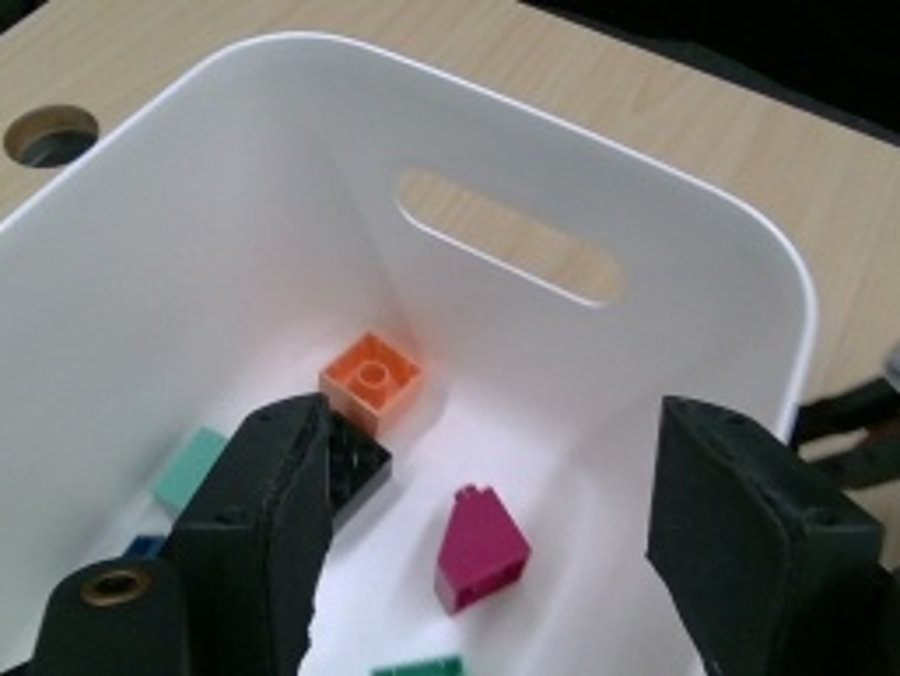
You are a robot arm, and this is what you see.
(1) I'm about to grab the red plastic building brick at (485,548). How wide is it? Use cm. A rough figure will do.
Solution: 3 cm
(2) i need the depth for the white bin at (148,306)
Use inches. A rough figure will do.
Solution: 10 in
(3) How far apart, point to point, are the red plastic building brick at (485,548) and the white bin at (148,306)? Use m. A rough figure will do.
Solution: 0.14 m
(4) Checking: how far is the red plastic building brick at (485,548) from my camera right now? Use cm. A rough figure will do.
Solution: 27 cm
